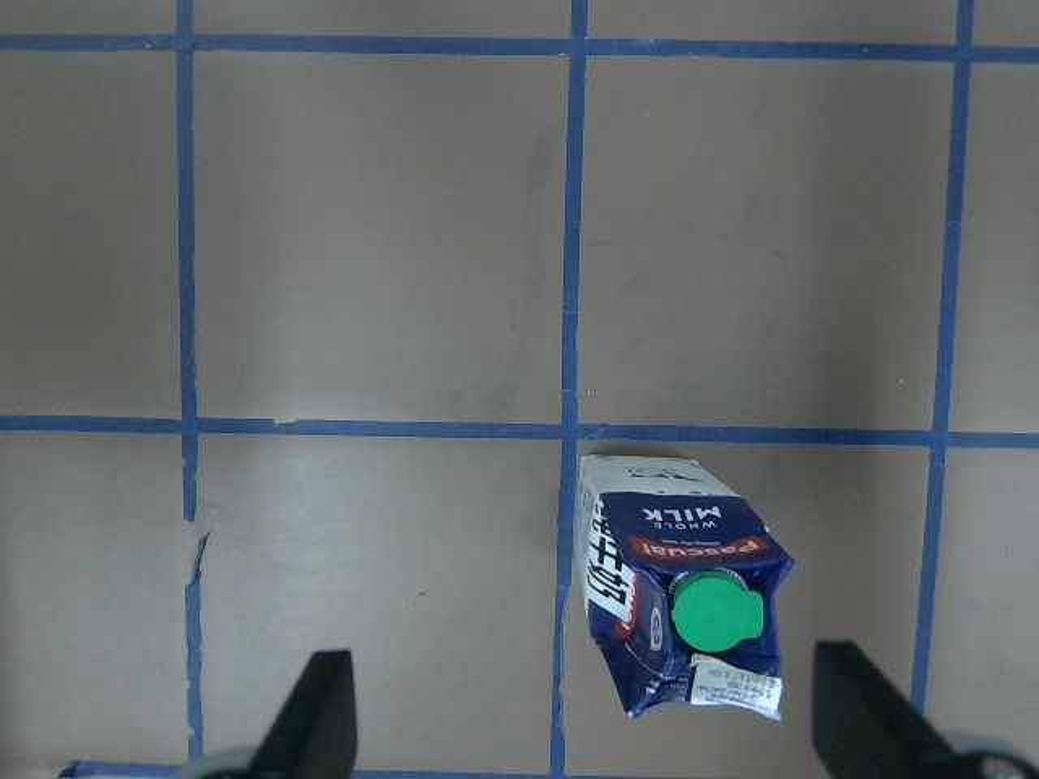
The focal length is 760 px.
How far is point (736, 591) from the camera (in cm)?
29.7
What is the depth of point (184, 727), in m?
0.504
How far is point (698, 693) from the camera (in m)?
0.294
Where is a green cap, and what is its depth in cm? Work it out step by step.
Location: (716, 612)
Endpoints: (672, 611), (762, 611)
Apparent span = 762 - 672 = 90 px
Actual span ≈ 3.5 cm
Depth = focal length × actual span / apparent span = 760 × 3.5 / 90 = 29.6 cm
